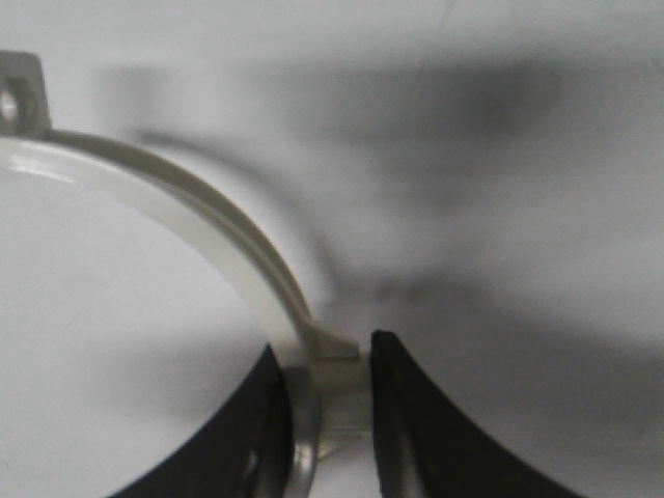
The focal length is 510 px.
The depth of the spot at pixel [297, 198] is 134 millimetres.
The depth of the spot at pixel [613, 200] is 131 millimetres.
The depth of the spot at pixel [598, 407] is 141 millimetres.
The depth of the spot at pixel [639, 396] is 140 millimetres.
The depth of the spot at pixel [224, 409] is 83 millimetres.
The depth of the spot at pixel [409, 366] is 97 millimetres.
